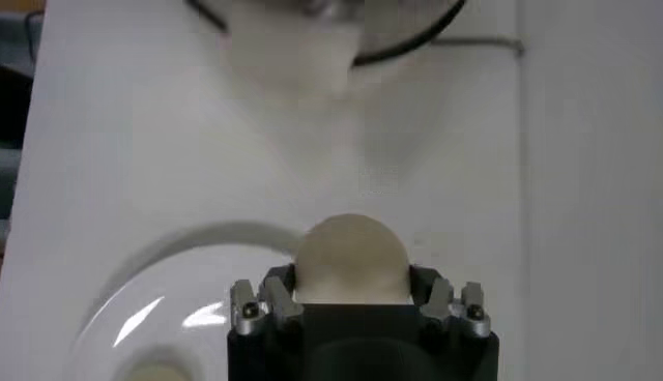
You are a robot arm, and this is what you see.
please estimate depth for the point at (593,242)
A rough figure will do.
36 cm
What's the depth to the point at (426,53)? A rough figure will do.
46 cm
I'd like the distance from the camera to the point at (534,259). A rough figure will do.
44 cm
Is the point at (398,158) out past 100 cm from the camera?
No
